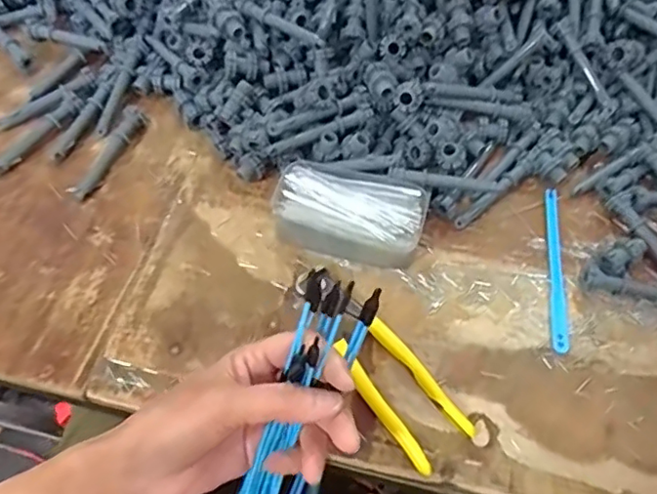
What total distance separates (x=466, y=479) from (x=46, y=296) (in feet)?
1.11

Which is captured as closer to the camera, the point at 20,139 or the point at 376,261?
the point at 376,261

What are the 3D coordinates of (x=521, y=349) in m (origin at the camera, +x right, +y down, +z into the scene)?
(0.146, 0.077, 0.426)

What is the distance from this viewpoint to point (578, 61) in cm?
51.9

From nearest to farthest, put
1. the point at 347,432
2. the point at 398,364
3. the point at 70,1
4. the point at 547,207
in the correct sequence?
the point at 347,432 < the point at 398,364 < the point at 547,207 < the point at 70,1

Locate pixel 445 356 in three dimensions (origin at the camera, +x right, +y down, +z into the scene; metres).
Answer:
(0.087, 0.082, 0.421)

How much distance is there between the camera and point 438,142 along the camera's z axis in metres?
0.48

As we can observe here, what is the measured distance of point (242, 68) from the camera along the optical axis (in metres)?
0.51

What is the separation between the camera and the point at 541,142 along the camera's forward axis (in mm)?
499

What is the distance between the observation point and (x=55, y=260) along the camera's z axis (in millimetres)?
467

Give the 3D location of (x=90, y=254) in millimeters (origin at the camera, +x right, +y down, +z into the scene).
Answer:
(-191, 6, 467)

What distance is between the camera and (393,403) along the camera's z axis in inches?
15.88

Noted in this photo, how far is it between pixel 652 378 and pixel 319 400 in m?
0.27

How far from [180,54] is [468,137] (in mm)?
276

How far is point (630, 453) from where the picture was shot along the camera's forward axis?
387mm

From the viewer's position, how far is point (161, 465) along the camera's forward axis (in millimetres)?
301

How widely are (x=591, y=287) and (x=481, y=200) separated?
4.42 inches

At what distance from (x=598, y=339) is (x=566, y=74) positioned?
0.25 m

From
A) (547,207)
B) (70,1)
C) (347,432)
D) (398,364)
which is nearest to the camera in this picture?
(347,432)

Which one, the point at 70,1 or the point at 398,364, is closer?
the point at 398,364

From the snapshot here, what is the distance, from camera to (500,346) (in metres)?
0.43

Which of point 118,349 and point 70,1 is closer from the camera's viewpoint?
point 118,349

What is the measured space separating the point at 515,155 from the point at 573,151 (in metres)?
0.05
